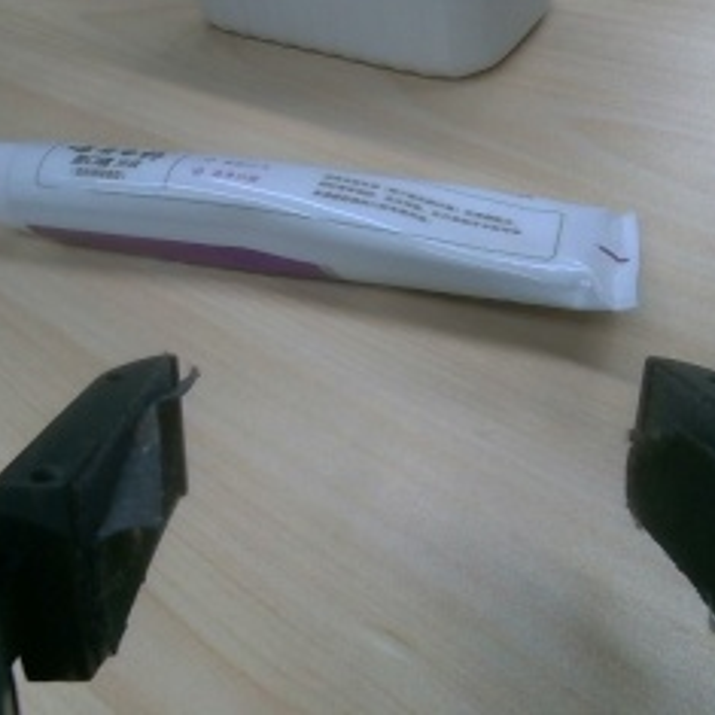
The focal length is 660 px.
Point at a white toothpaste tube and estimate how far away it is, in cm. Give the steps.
Location: (263, 217)
Endpoints: (293, 276), (307, 167)
Size in the image = sqrt((307 - 293)^2 + (276 - 167)^2) = 110 px
True size: about 2.9 cm
Depth = focal length * true size / size in the image = 660 * 2.9 / 110 = 17.4 cm
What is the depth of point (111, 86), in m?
0.273
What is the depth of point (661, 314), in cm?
16.4
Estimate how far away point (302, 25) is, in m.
0.253
